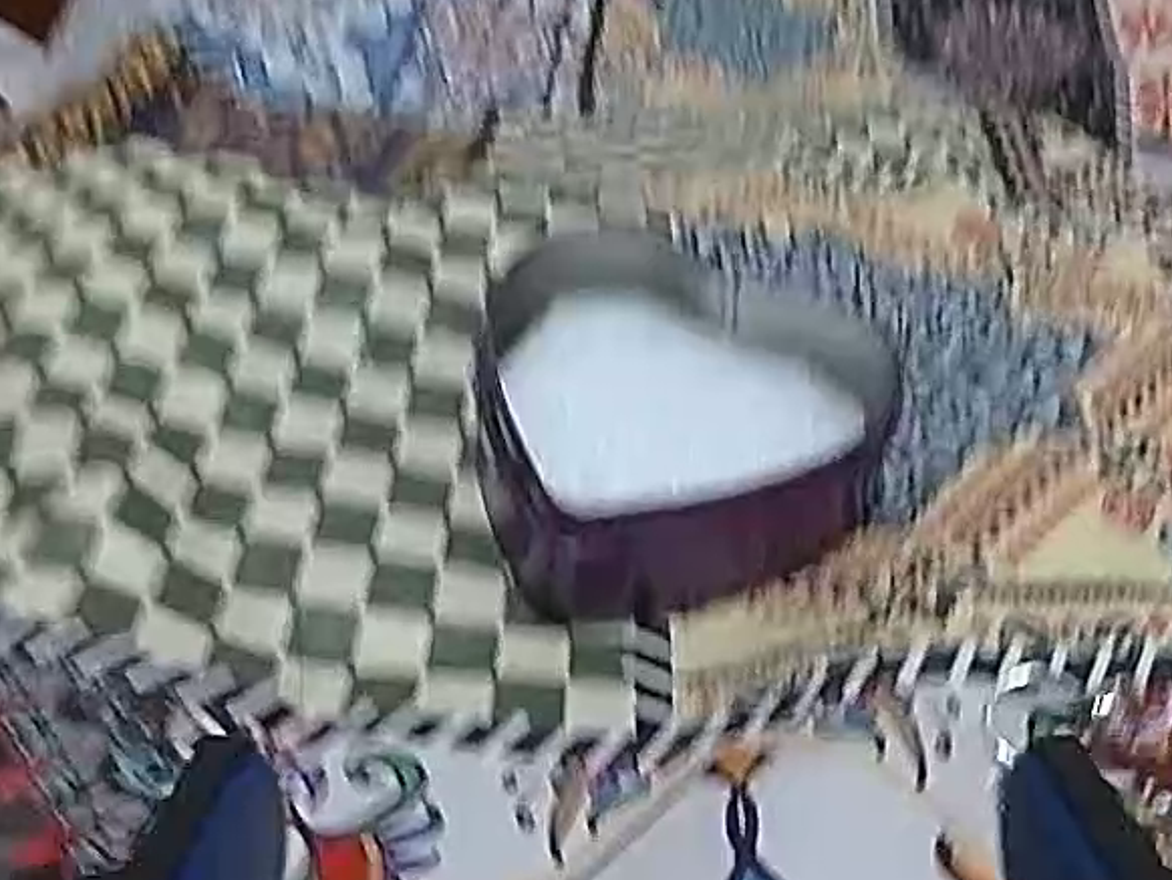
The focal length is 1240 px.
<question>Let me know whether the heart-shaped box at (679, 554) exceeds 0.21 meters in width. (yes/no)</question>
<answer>No</answer>
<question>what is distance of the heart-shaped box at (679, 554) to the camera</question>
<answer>Roughly 0.258 meters</answer>
